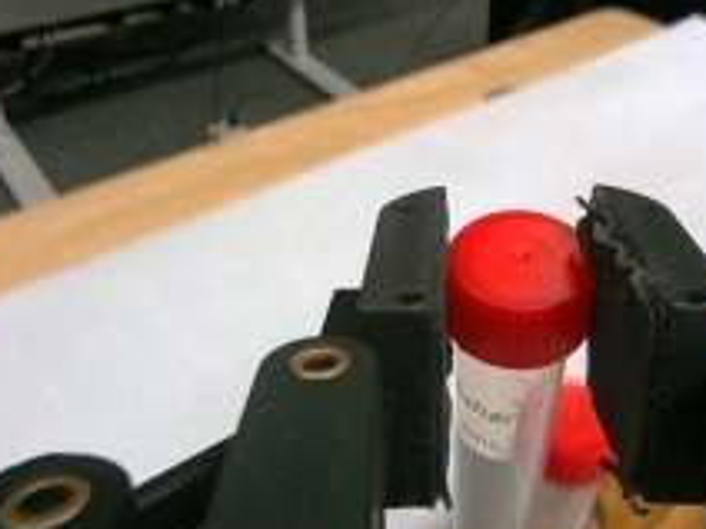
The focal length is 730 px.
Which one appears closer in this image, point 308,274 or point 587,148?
point 308,274

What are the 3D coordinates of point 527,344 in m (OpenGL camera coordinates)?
(0.023, -0.010, -0.093)

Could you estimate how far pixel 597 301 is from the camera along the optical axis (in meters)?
0.09

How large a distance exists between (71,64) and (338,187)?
1.79 m

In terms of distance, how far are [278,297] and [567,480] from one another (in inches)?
9.51

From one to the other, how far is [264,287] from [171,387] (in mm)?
73

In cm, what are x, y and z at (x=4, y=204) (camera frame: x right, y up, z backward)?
(-68.3, 12.2, -153.0)

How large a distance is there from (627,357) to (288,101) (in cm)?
180.7

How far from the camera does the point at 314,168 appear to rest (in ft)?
1.66

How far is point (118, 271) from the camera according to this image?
1.304 feet

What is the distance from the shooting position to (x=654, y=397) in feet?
0.25

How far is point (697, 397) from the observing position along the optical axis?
7.4 centimetres

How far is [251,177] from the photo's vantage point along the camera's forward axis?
1.631ft

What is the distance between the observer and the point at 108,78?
6.387 ft

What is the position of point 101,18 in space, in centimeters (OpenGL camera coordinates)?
(-70.9, 70.6, -213.6)

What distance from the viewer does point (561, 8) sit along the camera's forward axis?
1560 millimetres

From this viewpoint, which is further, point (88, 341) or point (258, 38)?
point (258, 38)

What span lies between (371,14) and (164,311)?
6.840 ft

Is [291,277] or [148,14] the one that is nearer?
[291,277]

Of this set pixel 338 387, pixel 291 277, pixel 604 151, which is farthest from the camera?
pixel 604 151

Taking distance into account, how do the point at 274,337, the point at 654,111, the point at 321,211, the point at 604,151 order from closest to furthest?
the point at 274,337 → the point at 321,211 → the point at 604,151 → the point at 654,111

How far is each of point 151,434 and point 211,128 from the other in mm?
1496

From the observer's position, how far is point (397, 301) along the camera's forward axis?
0.08 metres
